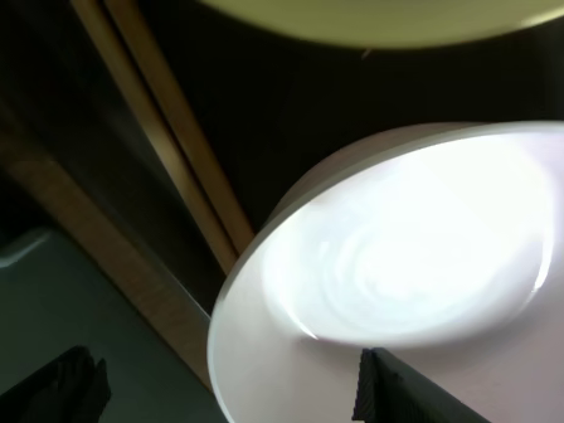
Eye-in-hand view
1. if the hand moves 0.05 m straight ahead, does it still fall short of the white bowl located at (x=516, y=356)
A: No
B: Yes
A
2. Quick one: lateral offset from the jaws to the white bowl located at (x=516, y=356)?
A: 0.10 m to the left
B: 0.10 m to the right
B
